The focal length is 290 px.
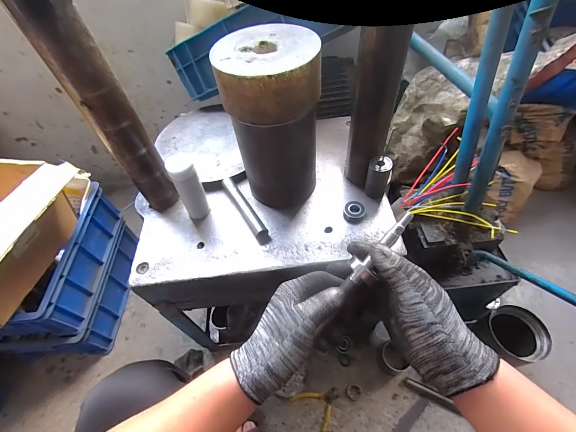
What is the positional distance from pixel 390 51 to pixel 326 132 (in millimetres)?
302

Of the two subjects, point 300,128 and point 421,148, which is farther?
point 421,148

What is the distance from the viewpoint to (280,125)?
40.4 cm

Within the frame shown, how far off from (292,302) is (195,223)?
0.301 metres

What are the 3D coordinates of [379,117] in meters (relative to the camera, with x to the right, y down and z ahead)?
(0.140, -0.152, 0.447)

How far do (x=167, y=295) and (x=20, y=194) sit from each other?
16.63 inches

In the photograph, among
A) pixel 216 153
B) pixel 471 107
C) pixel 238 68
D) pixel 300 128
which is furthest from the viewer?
pixel 216 153

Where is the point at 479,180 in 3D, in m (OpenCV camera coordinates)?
(0.322, -0.060, 0.487)

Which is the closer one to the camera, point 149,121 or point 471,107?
point 471,107

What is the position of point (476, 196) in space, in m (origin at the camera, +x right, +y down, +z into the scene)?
(0.327, -0.034, 0.504)

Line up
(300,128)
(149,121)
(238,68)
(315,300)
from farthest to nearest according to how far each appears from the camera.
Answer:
(149,121), (300,128), (238,68), (315,300)

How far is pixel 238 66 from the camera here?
0.360 metres

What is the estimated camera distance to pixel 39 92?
0.973m

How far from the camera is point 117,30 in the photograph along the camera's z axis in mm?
897

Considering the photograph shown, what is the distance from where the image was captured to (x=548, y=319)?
2.633 feet

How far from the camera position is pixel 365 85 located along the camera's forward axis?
419 millimetres

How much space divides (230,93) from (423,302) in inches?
13.07

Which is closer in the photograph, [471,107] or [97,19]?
[471,107]

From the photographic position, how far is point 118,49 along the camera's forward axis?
2.994ft

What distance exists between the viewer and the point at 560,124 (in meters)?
0.850

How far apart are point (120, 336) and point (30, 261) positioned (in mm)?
345

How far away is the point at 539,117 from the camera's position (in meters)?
0.852

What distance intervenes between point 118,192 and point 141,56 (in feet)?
1.954
